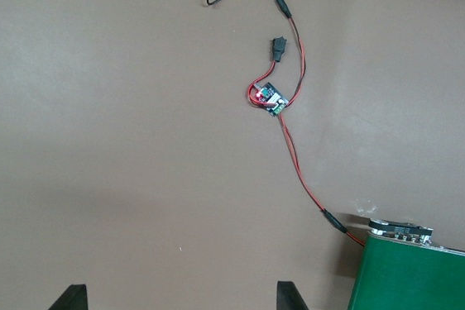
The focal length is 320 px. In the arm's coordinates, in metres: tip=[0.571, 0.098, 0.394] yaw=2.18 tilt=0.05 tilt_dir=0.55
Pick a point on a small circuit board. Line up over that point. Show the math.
Small circuit board: pixel (270, 97)
Spot straight below the gripper: (199, 172)
Error right in the image ≈ 0.124 m
Error up in the image ≈ 0.126 m
Image right, in the arm's axes = (cos(yaw), sin(yaw)) = (cos(2.18), sin(2.18)) = (-0.572, 0.820)
Image up, in the arm's axes = (-sin(yaw), cos(yaw)) = (-0.820, -0.572)
Move = error right × image right + error up × image up = 0.124 × (-0.572, 0.820) + 0.126 × (-0.820, -0.572) = (-0.174, 0.030) m
Target = tip + move = (0.571, 0.098) + (-0.174, 0.030) = (0.397, 0.128) m
Distance to move = √((-0.174)² + 0.030²) = 0.177 m
Already lined up (within 0.02 m)? 0.177 ≥ 0.02, so no
